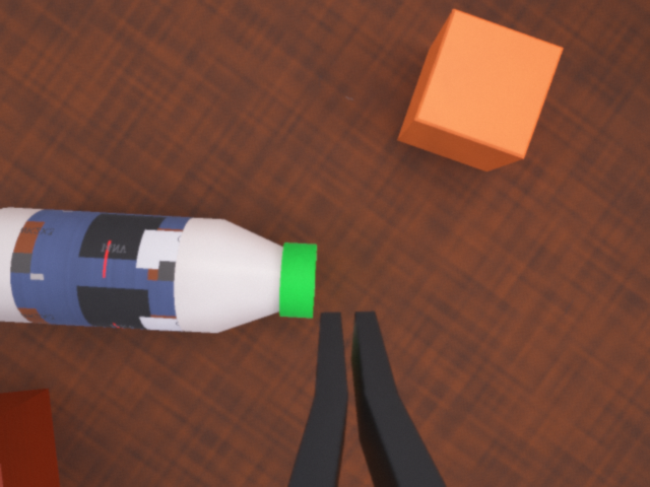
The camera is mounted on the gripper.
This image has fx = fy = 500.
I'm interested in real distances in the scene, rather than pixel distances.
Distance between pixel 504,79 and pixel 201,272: 13.0 cm
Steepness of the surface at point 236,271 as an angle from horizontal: 25 degrees
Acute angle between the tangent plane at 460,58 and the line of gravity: 90 degrees
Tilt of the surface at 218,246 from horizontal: 41 degrees
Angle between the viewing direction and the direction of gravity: 2 degrees
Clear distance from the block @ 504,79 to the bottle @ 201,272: 5.8 cm
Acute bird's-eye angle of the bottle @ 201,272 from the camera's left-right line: 3 degrees
